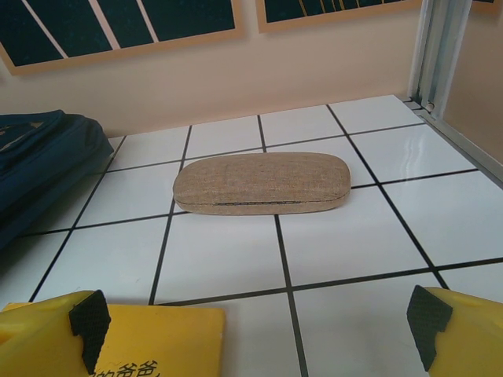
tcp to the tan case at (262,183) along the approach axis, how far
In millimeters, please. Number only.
181
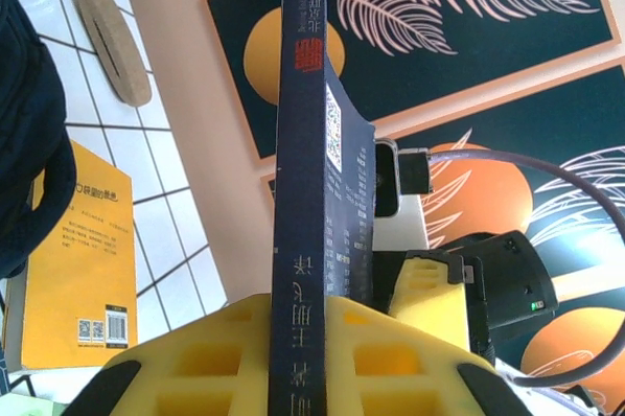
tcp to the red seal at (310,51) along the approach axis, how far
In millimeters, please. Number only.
16
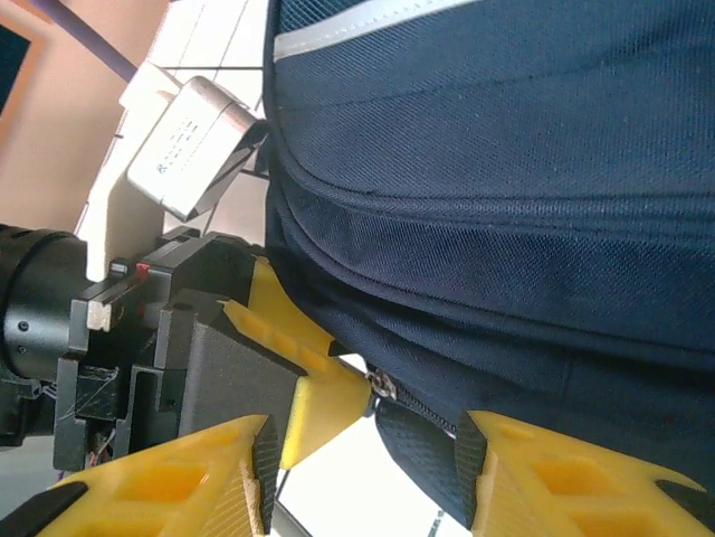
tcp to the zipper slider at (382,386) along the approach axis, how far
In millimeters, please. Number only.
55
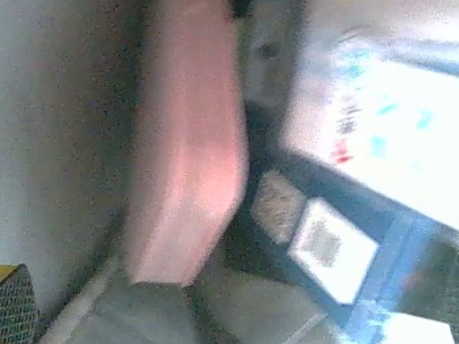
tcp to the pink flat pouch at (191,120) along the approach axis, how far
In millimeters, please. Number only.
94
